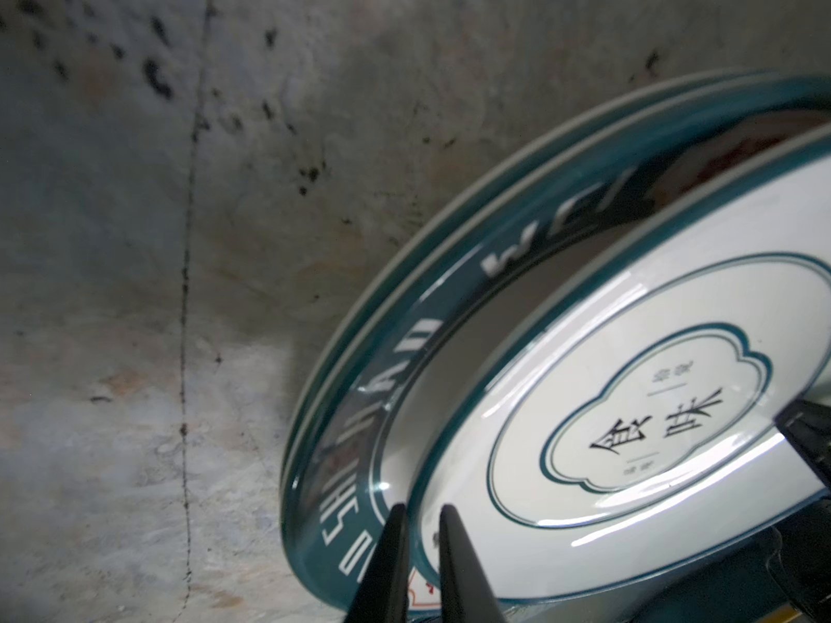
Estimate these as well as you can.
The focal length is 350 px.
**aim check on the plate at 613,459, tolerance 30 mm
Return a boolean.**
False

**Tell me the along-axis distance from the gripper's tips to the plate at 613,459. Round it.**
~4 cm.

